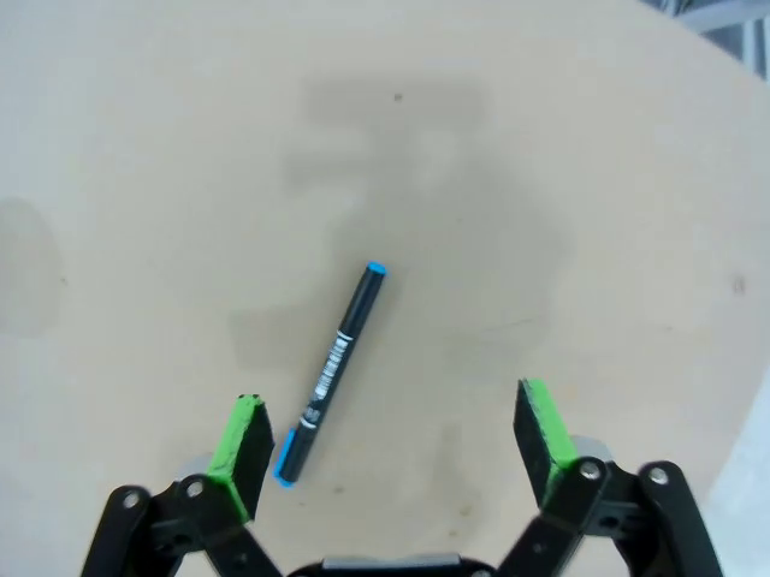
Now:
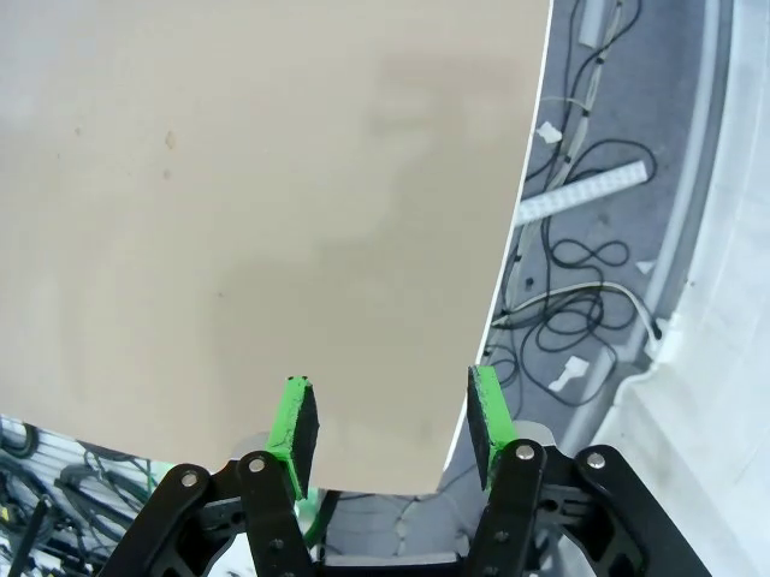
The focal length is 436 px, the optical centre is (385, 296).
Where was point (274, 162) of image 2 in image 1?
hidden
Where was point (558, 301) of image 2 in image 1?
hidden
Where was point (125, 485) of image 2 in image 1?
out of view
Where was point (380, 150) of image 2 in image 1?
hidden
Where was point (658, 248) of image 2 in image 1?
hidden
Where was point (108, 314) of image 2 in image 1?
out of view
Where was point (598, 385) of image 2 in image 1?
hidden
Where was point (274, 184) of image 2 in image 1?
hidden
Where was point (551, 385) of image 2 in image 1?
hidden
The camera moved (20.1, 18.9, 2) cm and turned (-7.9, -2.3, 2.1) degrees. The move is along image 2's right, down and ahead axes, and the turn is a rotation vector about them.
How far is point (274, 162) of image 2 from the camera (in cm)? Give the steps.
Match in image 1: hidden, so can't triangulate
Estimated depth ≈ 25.4 cm
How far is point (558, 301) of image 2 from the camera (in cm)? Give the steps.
Match in image 1: hidden, so can't triangulate
Estimated depth ≈ 123.5 cm
